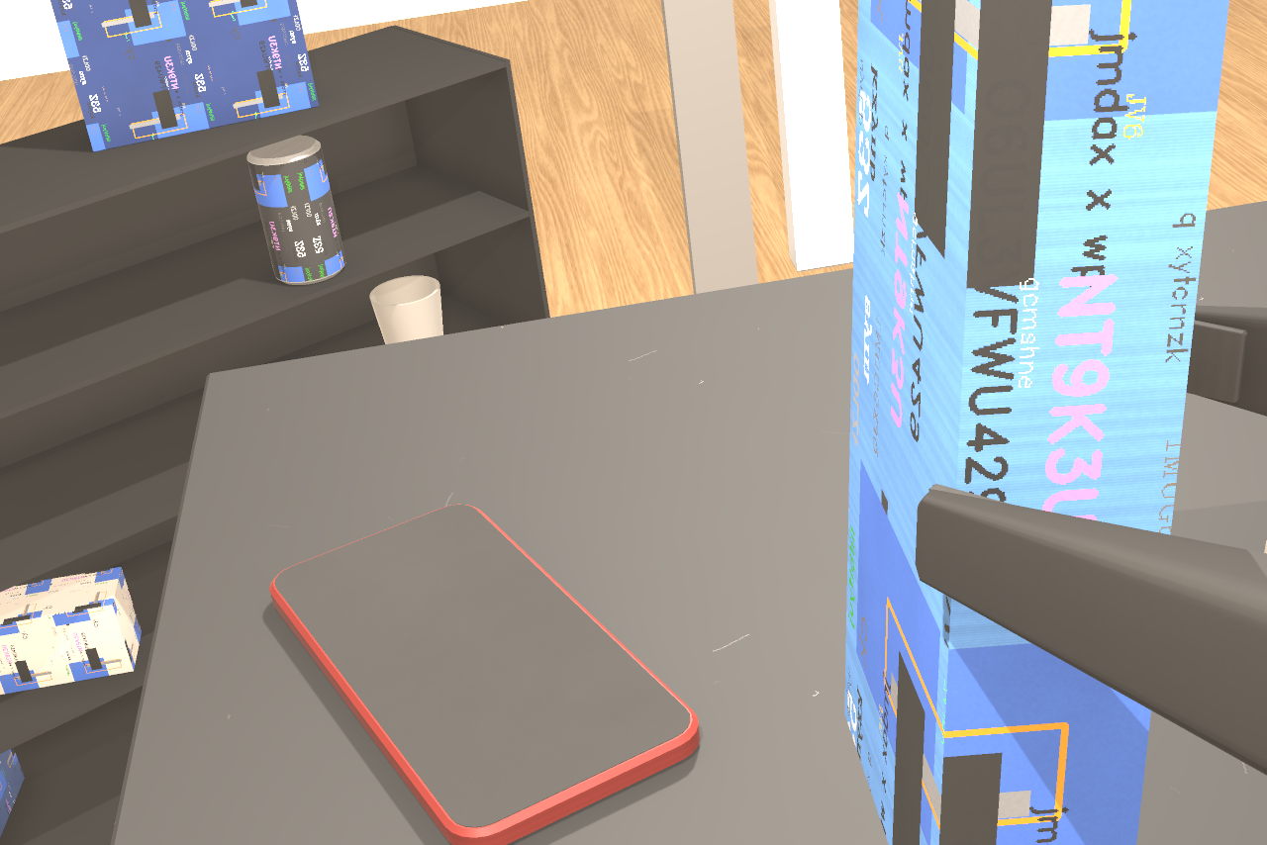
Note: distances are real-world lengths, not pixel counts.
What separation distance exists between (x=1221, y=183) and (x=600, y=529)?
106.54 inches

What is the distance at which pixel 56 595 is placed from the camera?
155.9 cm

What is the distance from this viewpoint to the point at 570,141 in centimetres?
362.4

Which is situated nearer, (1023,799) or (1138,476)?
(1138,476)

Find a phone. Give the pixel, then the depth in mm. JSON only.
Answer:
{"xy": [481, 676], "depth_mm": 490}

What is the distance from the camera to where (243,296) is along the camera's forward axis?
154.8cm

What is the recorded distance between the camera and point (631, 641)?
51.1cm

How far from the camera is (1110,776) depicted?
290mm

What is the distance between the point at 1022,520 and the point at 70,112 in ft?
14.255

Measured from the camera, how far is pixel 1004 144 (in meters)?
0.242

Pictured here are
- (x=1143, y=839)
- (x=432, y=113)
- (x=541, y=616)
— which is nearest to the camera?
(x=1143, y=839)

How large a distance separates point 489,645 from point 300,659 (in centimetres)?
6.3

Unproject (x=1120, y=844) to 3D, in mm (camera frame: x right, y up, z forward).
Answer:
(84, -73, 296)

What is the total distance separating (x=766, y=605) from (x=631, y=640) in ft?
0.141

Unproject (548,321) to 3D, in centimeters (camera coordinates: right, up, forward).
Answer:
(-3.5, 4.2, 71.6)

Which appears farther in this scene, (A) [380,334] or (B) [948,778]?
(A) [380,334]

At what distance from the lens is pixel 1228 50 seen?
3.634m

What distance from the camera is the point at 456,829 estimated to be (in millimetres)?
436
